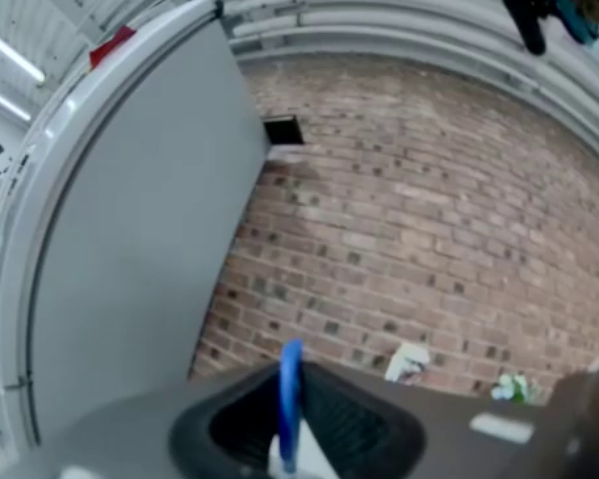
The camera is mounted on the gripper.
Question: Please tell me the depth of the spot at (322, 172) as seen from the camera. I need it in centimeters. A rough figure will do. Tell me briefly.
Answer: Somewhere near 75 centimetres.

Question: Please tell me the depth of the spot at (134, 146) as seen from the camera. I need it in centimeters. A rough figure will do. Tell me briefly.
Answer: Somewhere near 27 centimetres.

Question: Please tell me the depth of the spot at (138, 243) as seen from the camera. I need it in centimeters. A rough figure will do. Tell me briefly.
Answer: Somewhere near 32 centimetres.

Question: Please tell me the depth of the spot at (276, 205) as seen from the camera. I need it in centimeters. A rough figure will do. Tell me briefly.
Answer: Somewhere near 73 centimetres.

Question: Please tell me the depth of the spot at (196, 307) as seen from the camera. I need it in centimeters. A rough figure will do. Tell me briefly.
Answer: Somewhere near 52 centimetres.

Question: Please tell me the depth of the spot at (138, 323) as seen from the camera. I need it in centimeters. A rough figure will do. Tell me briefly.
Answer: Somewhere near 33 centimetres.

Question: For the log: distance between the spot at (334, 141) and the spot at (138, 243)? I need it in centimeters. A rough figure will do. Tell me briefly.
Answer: Estimated: 77 centimetres.

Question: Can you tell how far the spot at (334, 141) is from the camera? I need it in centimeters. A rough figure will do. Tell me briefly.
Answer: Around 79 centimetres.

